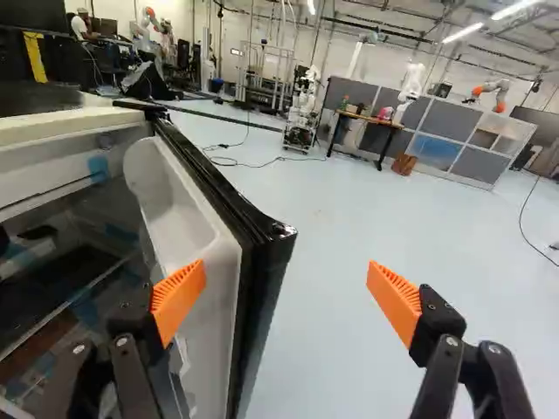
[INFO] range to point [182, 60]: 643 cm
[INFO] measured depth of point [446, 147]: 357 cm
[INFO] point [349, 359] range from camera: 89 cm
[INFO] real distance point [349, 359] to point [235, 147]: 282 cm
